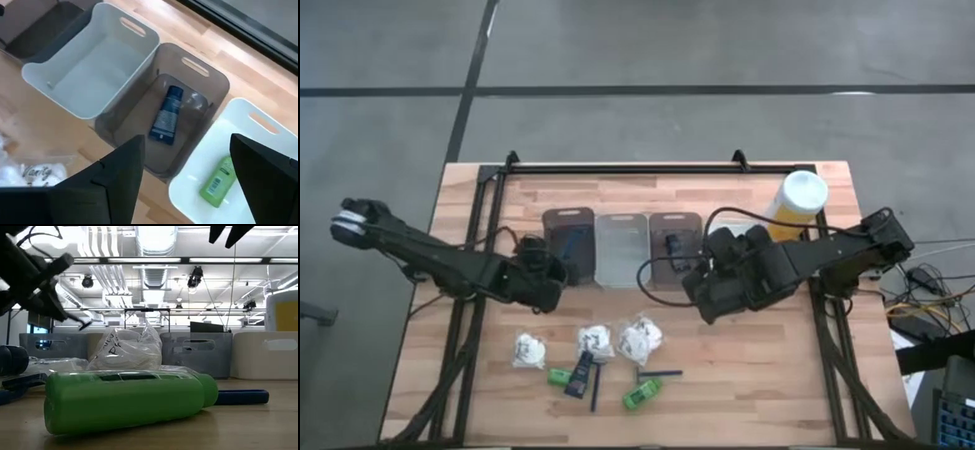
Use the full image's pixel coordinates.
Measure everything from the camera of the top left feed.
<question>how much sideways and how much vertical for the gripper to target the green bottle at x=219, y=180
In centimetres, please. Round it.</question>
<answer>Right: 6 centimetres / down: 16 centimetres.</answer>
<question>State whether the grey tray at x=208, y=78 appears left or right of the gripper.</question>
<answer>Right.</answer>
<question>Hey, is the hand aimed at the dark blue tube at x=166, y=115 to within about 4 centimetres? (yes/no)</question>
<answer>No.</answer>
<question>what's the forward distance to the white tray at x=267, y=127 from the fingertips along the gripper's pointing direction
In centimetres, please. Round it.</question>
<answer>21 centimetres.</answer>
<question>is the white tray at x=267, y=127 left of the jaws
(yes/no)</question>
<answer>No.</answer>
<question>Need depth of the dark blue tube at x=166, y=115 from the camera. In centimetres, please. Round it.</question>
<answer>36 centimetres.</answer>
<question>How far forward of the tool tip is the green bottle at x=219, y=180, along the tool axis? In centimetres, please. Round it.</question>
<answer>17 centimetres.</answer>
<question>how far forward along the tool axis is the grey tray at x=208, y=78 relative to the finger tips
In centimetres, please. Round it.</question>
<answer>26 centimetres.</answer>
